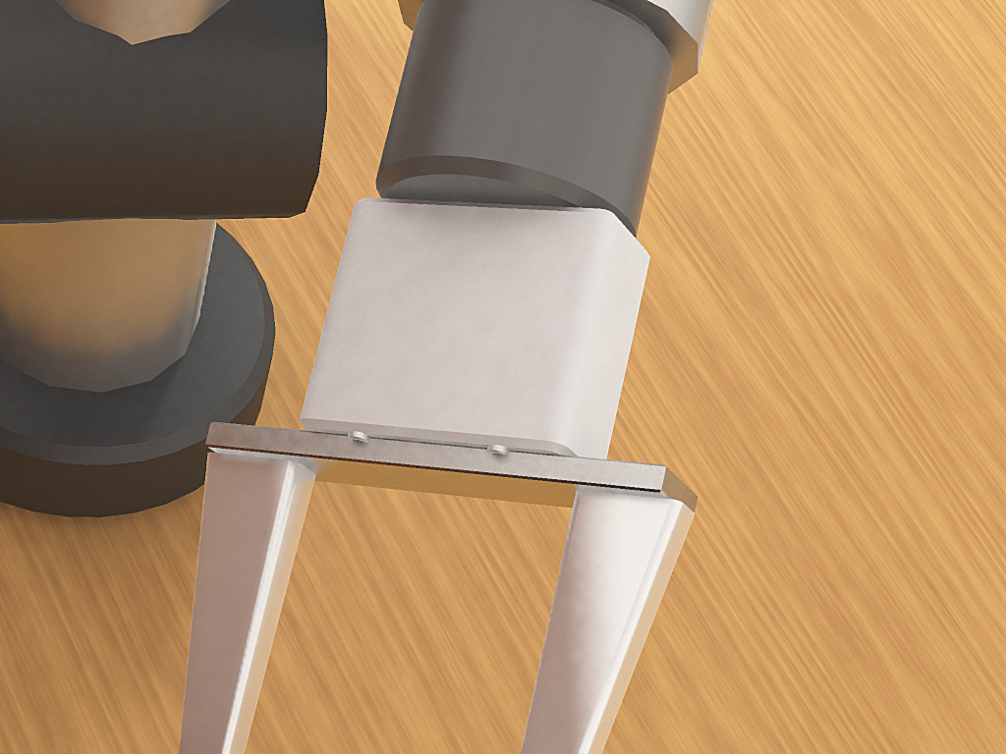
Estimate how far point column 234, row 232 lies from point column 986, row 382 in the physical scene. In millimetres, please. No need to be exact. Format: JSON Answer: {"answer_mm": 275}
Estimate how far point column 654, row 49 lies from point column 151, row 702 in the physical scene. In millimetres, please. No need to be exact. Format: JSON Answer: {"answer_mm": 294}
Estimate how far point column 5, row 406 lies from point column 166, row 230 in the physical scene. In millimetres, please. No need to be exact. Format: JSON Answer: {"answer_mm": 83}
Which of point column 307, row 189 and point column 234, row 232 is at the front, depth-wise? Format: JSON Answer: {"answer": "point column 307, row 189"}
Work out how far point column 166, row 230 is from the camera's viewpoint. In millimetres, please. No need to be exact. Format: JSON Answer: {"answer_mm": 741}
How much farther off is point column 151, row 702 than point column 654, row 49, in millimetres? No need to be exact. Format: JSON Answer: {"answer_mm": 196}
